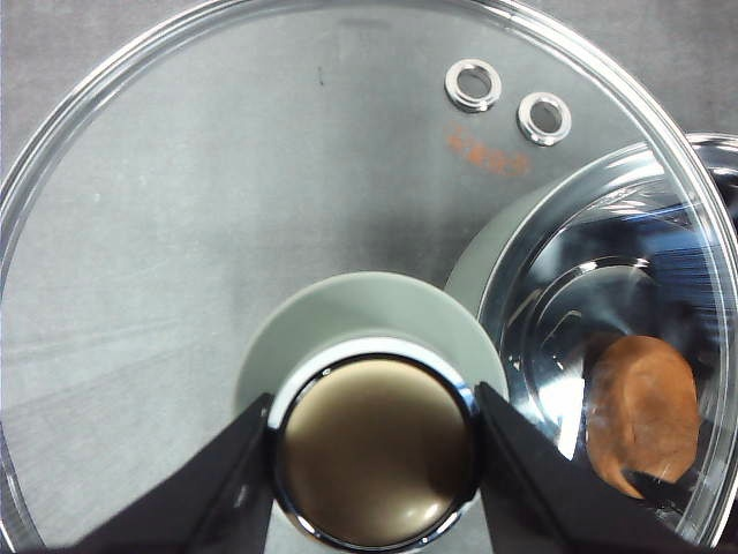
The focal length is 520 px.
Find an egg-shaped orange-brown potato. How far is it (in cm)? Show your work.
Pixel: (641, 404)
Edges: (643, 336), (643, 472)
Size in pixels = 472 − 336 = 136 px
Real size ≈ 7.9 cm
Depth = focal length × real size ÷ size in pixels = 520 × 7.9 ÷ 136 = 30.2 cm
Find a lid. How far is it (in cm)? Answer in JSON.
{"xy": [262, 149], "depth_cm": 40.7}
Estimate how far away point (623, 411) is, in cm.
29.7
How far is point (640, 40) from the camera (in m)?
0.41
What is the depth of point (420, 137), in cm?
40.8
